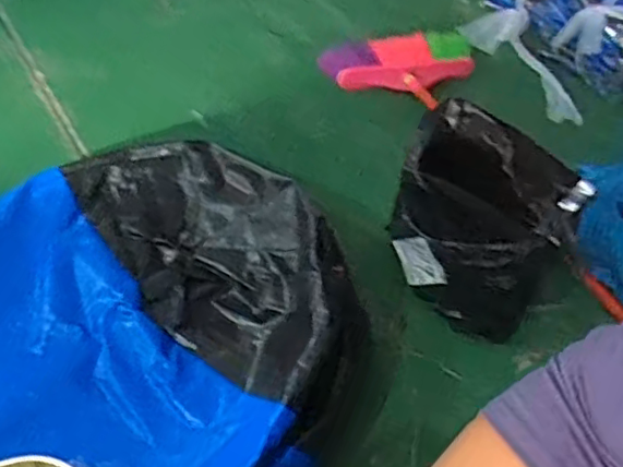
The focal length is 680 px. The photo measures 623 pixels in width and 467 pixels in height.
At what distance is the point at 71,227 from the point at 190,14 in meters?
0.781

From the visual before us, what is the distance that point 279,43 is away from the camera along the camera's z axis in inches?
62.87

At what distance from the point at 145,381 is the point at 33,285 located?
0.244 m

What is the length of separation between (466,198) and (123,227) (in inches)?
22.22

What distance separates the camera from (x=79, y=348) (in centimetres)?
97.3

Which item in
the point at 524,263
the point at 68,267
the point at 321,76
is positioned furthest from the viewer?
the point at 321,76

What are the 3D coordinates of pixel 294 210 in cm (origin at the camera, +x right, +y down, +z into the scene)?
(-2.6, -3.5, 101.3)

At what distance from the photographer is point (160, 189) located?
1136 millimetres

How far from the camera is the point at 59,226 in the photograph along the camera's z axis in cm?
107.5

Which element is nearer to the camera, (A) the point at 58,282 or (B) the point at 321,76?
(A) the point at 58,282

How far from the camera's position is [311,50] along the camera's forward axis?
62.87 inches

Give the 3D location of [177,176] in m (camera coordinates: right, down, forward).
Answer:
(-0.226, -0.096, 1.139)

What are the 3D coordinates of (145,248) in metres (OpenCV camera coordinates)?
(-0.269, 0.024, 1.091)

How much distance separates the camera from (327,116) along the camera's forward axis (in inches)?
55.05

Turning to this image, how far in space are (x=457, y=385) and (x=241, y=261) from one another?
37.8cm

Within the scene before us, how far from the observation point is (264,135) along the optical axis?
4.485 feet

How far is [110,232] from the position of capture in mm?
1116

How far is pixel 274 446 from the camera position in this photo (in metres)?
0.795

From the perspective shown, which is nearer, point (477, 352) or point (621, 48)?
point (477, 352)

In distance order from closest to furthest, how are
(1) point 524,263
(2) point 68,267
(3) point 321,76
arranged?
(1) point 524,263 < (2) point 68,267 < (3) point 321,76

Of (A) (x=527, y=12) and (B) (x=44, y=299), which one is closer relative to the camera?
(B) (x=44, y=299)

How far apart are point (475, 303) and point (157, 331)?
1.571 feet

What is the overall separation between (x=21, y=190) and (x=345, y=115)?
661 mm
